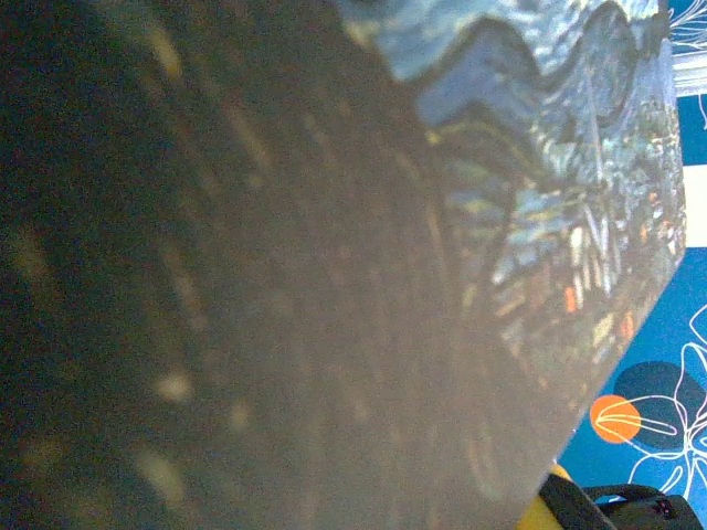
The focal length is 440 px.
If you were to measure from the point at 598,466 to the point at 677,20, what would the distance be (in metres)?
0.561

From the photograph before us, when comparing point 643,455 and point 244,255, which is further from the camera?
point 643,455

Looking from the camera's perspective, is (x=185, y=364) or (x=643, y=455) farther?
(x=643, y=455)

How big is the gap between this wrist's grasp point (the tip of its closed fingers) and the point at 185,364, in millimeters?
73

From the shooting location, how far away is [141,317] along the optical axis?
0.086 feet

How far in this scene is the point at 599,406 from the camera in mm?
576

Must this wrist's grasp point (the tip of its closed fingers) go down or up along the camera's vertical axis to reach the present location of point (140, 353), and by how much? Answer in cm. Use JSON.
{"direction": "up", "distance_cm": 2.9}

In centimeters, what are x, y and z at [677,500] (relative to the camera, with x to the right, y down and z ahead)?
(16.3, 12.0, 21.8)

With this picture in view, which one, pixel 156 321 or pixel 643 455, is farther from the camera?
pixel 643 455

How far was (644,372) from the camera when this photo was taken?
0.567m

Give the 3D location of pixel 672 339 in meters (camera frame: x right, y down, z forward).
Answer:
(0.415, 0.101, 0.563)

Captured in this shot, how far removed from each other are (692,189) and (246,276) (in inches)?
28.46

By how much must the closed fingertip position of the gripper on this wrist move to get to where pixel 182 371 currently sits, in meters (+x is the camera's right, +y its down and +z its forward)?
(-0.012, -0.028, -0.066)

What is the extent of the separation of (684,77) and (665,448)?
0.489m

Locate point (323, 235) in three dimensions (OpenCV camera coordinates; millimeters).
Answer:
(-2, -2, 33)

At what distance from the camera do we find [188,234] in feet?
0.092

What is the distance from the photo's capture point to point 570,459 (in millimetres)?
578

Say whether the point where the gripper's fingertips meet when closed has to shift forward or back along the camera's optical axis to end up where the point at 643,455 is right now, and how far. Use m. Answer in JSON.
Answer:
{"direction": "forward", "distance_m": 0.462}

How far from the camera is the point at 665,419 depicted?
0.553 metres

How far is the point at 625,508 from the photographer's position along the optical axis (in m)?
0.221

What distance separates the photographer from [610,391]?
0.576m

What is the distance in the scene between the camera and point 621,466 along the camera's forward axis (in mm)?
561

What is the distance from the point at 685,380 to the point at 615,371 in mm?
79
